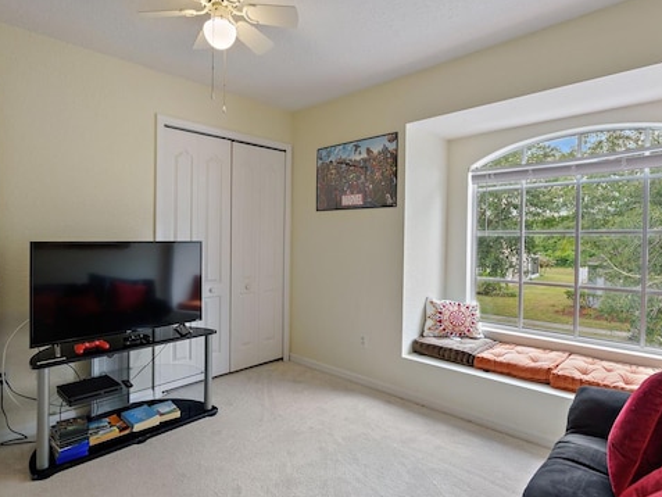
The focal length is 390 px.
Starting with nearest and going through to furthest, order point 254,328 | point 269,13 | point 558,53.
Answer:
point 269,13 → point 558,53 → point 254,328

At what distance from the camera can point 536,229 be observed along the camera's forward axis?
3438 mm

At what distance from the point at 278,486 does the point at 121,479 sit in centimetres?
85

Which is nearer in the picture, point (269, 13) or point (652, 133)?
point (269, 13)

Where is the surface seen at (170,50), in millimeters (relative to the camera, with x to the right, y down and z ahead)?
(-1171, -1437, 2767)

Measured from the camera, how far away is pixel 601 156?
3.06 meters

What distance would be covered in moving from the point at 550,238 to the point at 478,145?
1.02 metres

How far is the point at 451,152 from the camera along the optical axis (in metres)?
3.78

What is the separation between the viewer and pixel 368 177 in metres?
3.57

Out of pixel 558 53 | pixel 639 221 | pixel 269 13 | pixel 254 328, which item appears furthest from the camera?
pixel 254 328

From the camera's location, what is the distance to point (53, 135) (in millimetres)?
2620

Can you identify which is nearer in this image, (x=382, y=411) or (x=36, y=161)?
(x=36, y=161)

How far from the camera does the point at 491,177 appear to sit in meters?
3.57

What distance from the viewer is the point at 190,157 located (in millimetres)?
3357

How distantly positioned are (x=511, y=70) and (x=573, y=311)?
196 centimetres

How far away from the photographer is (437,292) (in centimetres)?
378

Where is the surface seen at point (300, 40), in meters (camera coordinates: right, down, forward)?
(-0.21, -1.41, 2.62)

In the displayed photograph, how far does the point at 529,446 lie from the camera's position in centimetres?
261

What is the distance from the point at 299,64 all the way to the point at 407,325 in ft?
7.53

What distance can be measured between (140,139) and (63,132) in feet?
1.76

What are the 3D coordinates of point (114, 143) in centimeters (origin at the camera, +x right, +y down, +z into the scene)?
(-166, -80, 292)

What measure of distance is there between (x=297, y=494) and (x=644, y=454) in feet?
4.96

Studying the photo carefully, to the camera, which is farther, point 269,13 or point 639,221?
point 639,221
